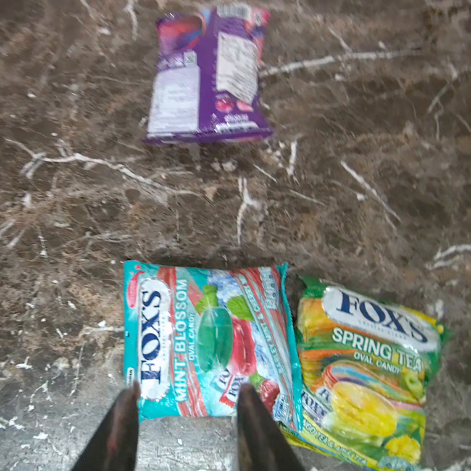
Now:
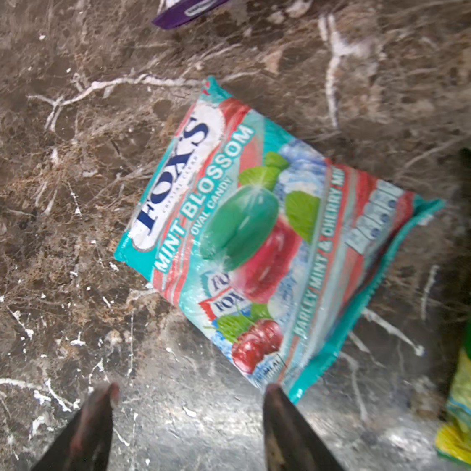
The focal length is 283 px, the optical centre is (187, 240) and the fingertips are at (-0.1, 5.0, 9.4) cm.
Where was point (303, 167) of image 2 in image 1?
[224, 283]
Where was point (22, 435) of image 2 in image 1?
out of view
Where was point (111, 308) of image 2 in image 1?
[64, 339]
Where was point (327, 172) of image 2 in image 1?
[236, 279]
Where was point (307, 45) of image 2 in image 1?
[231, 190]
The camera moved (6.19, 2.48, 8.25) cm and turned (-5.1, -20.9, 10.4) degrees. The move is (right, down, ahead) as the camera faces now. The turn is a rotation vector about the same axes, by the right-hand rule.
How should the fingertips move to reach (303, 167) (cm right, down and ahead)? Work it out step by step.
Match in image 1: (224, 283)
Lens distortion: small, but non-square pixels can throw off triangulation
Depth ~ 15.1 cm
Right of the camera ~ 6.2 cm
Down from the camera ~ -3.7 cm
From the fingertips = (right, down, depth) - fingertips = (6.2, -3.7, 15.1) - (-0.1, 5.0, 9.4) = (6.3, -8.7, 5.7) cm
If I closed now, would that point be between the fingertips? no
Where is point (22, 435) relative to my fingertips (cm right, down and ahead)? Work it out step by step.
Match in image 1: out of view, so can't triangulate
Depth ~ 25.0 cm
Right of the camera ~ -14.6 cm
Down from the camera ~ 16.2 cm
From the fingertips = (right, down, depth) - fingertips = (-14.6, 16.2, 25.0) - (-0.1, 5.0, 9.4) = (-14.5, 11.2, 15.6) cm
If I closed now, would that point be between the fingertips? no
